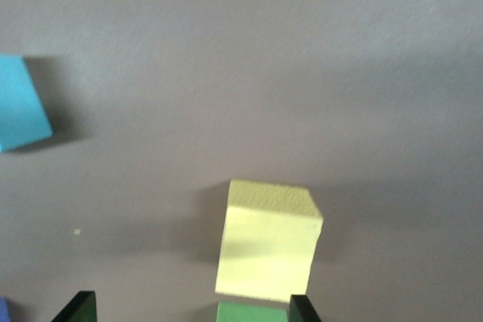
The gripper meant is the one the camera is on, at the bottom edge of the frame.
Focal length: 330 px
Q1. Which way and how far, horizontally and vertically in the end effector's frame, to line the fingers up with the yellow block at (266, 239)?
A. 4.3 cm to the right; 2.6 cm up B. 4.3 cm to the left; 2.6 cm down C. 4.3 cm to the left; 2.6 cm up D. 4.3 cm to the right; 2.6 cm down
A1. A.

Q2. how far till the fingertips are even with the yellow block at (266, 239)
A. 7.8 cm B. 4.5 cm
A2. B.

